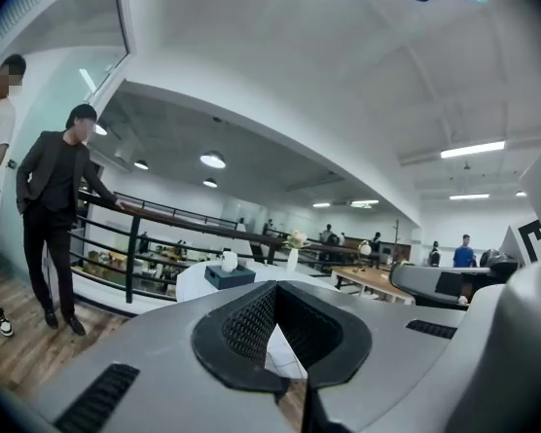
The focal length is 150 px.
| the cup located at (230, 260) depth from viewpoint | 0.72m. |
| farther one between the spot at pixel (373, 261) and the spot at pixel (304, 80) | The spot at pixel (373, 261). |
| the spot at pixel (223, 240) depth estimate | 6.39m. |
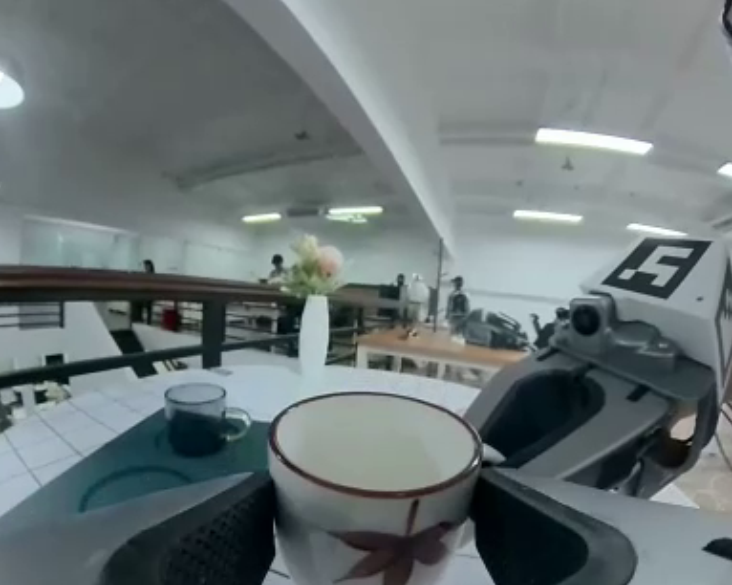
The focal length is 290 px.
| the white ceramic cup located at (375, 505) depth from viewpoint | 0.06m. |
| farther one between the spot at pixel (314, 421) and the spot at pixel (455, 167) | The spot at pixel (455, 167). |
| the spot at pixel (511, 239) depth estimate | 5.81m. |
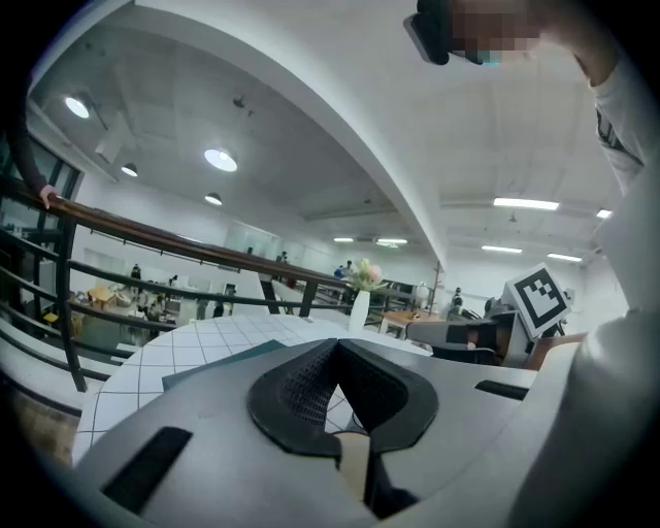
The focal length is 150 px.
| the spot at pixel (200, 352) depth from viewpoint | 0.25m. |
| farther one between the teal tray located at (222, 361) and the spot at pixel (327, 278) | The spot at pixel (327, 278). |
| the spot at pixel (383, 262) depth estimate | 6.21m. |
